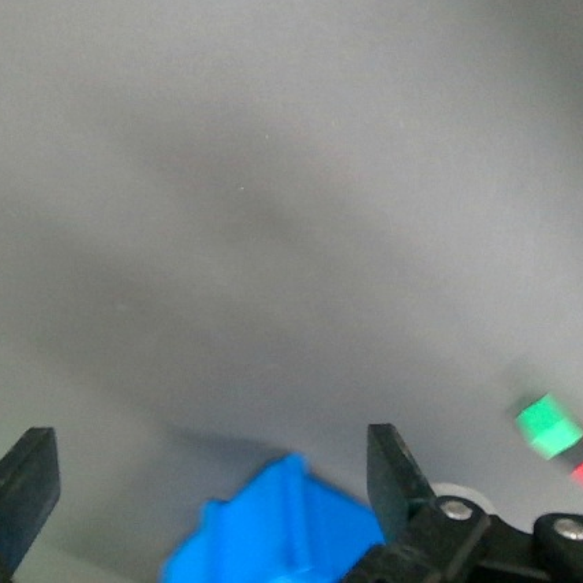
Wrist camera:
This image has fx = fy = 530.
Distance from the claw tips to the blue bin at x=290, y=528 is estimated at 0.378m.
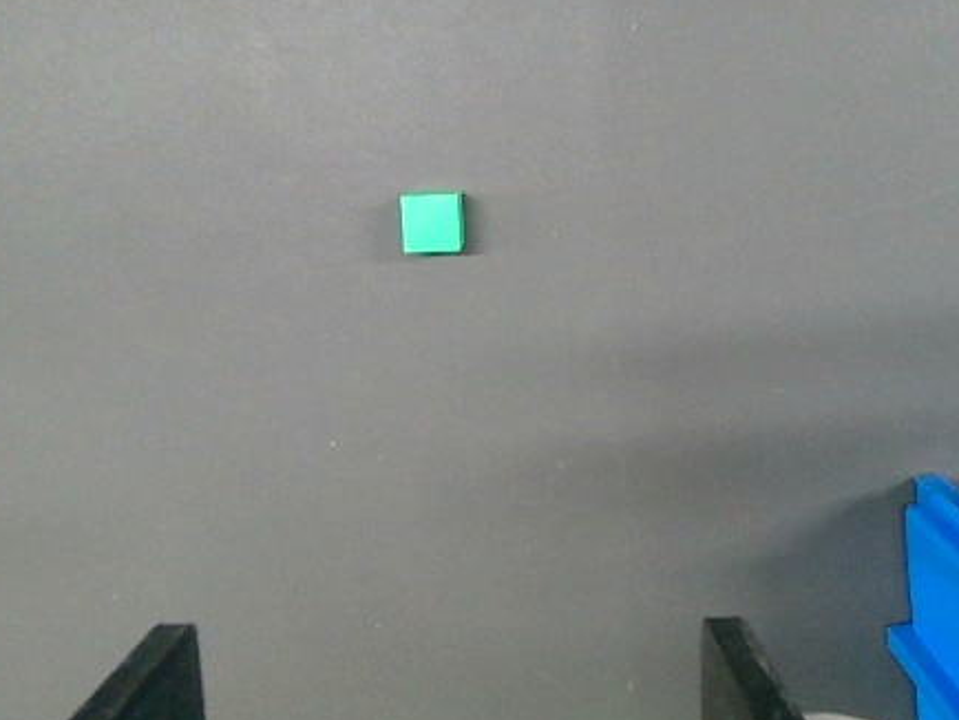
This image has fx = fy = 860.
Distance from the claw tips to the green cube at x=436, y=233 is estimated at 0.390m.
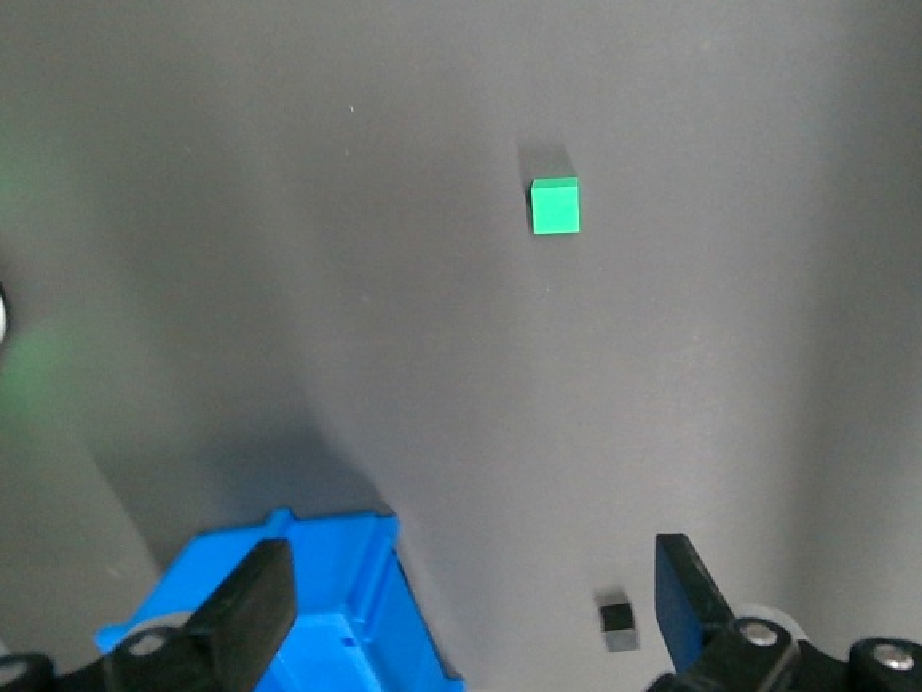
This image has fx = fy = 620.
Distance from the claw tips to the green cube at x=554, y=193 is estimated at 0.345m.
